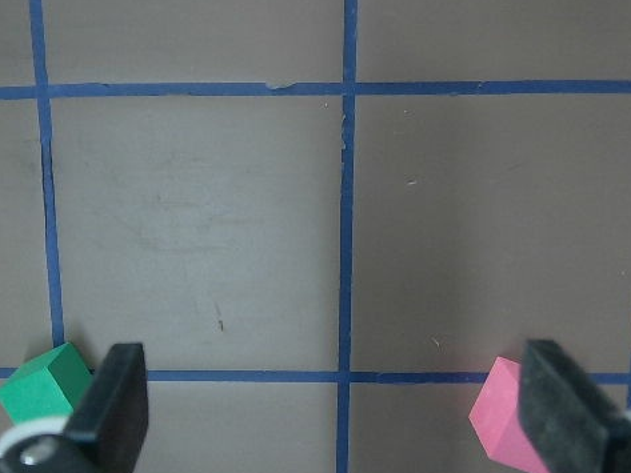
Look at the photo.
(1) What about the green cube at (50,385), within 0.2 m of the jaw tips?
Solution: nope
